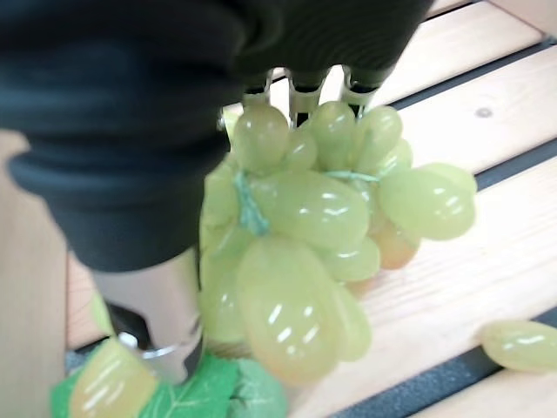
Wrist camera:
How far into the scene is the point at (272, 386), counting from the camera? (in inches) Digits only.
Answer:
5.3
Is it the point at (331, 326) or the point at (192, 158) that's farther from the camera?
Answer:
point at (331, 326)
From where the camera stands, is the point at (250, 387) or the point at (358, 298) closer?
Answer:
point at (250, 387)
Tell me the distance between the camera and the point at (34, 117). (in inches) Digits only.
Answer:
1.8
